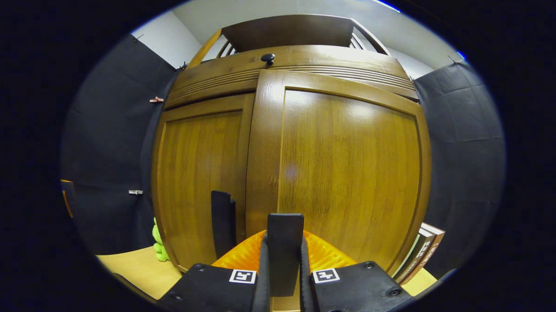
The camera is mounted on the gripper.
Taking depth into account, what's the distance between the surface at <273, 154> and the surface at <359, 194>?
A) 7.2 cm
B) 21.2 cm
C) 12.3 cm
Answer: C)
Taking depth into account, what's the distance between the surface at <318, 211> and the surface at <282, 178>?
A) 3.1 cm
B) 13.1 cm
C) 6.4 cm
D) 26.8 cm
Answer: C)
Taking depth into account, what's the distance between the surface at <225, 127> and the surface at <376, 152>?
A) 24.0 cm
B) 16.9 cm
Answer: A)
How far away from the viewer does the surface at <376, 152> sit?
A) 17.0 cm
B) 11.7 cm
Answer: A)
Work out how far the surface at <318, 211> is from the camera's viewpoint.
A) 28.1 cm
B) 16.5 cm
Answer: B)
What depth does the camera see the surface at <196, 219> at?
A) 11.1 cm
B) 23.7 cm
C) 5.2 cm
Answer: B)
